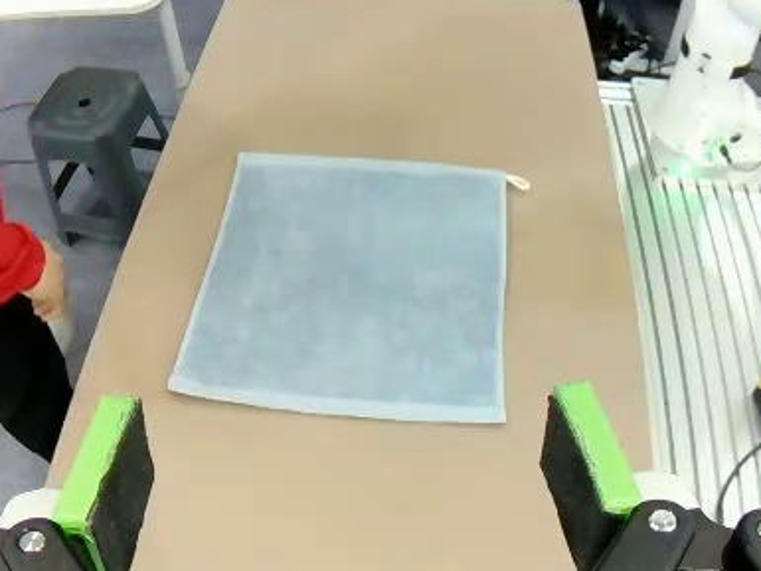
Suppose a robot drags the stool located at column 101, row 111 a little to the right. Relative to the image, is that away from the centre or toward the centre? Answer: Toward the centre
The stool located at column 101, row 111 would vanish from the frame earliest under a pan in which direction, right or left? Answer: Right
